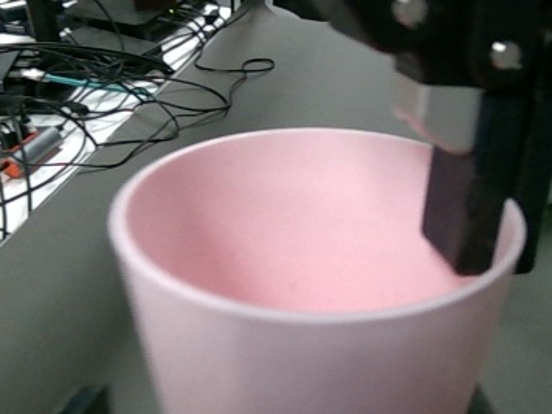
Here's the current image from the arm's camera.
[INFO] range the cup at (313, 345) to the spot at pixel (239, 6): 1.28 m
[INFO] measured depth of the cup at (313, 345): 0.10 m
[INFO] lens-to-spot at pixel (239, 6) distance: 1.29 m
